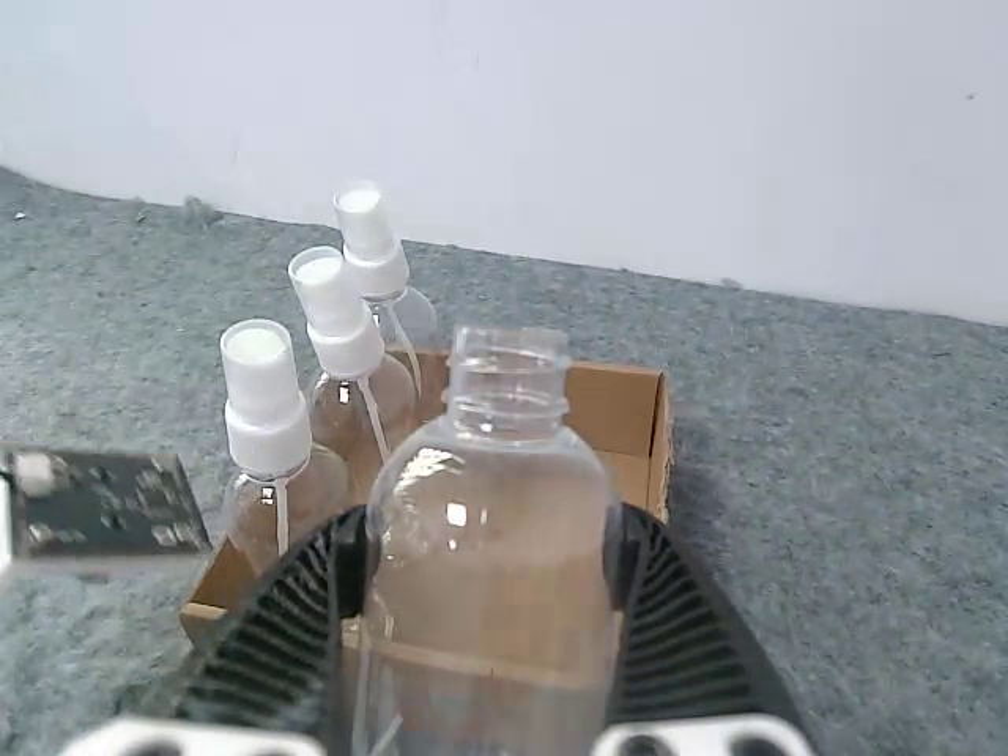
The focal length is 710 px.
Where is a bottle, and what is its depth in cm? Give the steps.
Location: (489, 626)
Endpoints: (369, 536), (605, 549)
Apparent size = √((605 - 369)² + (549 - 536)²) = 236 px
True size ≈ 4.1 cm
Depth = focal length × true size / apparent size = 710 × 4.1 / 236 = 12.3 cm
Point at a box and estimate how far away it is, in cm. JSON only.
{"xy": [621, 405], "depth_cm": 33.7}
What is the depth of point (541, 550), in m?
0.119
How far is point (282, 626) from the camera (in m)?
0.096
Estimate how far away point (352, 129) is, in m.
0.494
